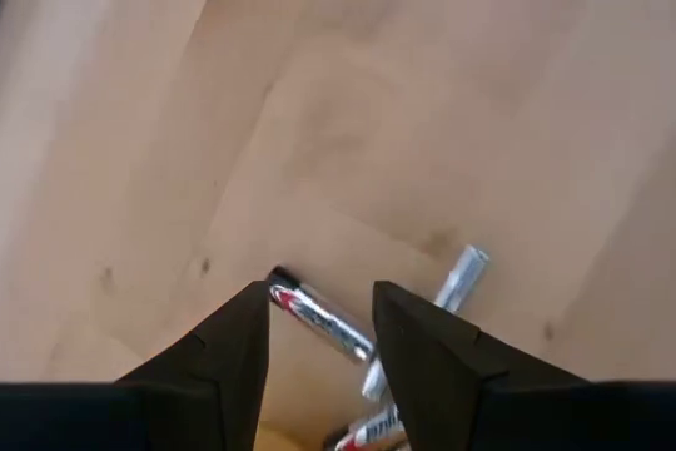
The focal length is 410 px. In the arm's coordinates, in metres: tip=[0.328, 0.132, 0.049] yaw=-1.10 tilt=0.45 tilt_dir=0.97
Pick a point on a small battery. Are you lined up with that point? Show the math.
Small battery: at (298, 300)
Going straight down, the gripper lands at: (350, 282)
Error right in the picture ~ -0.022 m
Error up in the picture ~ -0.007 m
Picture right, in the arm's axes = (cos(yaw), sin(yaw)) = (cos(-1.10), sin(-1.10)) = (0.454, -0.891)
Picture up, in the arm's axes = (-sin(yaw), cos(yaw)) = (0.891, 0.454)
Move = error right * picture right + error up * picture up = -0.022 * (0.454, -0.891) + (-0.007) * (0.891, 0.454) = (-0.016, 0.016) m
New position = tip + move = (0.328, 0.132) + (-0.016, 0.016) = (0.312, 0.148) m
Distance to move = sqrt((-0.016)**2 + 0.016**2) = 0.023 m
Lined up (within 0.02 m)? 0.023 >= 0.02, so no
